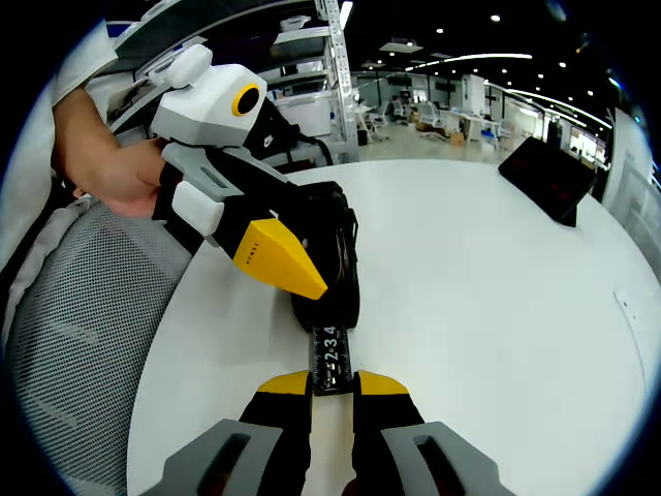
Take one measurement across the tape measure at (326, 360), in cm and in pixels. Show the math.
Real span ≈ 2.2 cm
Edges: (311, 361), (350, 359)
Apparent span = √((350 − 311)² + (361 − 359)²) = 39 px
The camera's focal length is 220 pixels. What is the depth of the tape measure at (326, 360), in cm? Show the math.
Depth = focal length × real span / apparent span = 220 × 2.2 / 39 = 12.4 cm
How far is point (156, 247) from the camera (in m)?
0.22
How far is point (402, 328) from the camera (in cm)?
15.3
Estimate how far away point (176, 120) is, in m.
0.08
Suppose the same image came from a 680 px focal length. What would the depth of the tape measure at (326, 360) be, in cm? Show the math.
Depth = focal length × real span / apparent span = 680 × 2.2 / 39 = 38.4 cm
